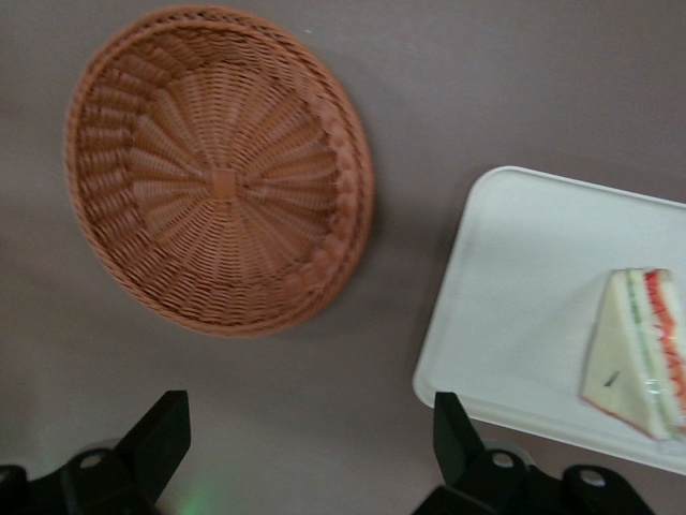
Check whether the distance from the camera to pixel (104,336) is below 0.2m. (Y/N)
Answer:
N
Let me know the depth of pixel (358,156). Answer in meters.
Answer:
0.341m
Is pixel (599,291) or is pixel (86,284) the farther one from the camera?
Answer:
pixel (86,284)
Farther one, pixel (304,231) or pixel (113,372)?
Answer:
pixel (113,372)
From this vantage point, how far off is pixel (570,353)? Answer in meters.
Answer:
0.421m
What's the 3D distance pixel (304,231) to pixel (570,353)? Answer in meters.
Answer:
0.297m
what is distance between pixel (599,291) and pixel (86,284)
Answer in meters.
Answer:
0.560m
